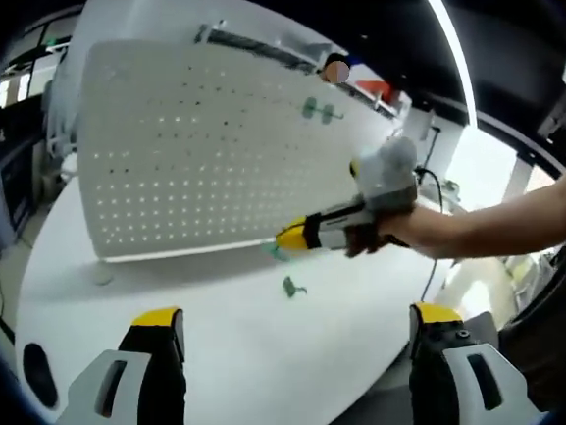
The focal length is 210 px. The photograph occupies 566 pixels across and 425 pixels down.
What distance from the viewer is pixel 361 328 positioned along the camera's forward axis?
32.4 cm

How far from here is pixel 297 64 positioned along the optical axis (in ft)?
8.027

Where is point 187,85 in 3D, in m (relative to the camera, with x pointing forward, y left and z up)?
(0.234, 0.138, 0.178)

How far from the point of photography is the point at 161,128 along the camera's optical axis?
247mm

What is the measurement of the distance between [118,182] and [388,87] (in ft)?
17.009

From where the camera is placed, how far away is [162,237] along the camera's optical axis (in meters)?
0.338

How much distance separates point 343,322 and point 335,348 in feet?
0.207

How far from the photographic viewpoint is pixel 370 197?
0.200 m

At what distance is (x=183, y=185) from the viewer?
31.6 cm

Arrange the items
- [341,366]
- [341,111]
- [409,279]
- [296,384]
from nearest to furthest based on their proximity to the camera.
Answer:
[296,384] < [341,366] < [341,111] < [409,279]

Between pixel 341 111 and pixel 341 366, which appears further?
pixel 341 111

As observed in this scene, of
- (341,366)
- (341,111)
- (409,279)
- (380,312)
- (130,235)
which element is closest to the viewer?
(341,366)

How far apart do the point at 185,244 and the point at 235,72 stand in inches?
12.61

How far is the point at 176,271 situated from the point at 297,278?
241 millimetres

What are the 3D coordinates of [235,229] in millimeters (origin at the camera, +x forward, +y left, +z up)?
(426, 98, -35)

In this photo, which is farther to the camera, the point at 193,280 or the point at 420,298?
the point at 420,298

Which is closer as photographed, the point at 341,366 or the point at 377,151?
the point at 377,151

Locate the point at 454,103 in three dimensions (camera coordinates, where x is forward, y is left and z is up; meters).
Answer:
(2.962, -3.779, 2.446)

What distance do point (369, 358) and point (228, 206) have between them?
376mm

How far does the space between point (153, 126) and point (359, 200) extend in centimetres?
30.5

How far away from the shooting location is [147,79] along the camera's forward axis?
0.639 feet

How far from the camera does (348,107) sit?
409mm

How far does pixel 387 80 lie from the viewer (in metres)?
3.578
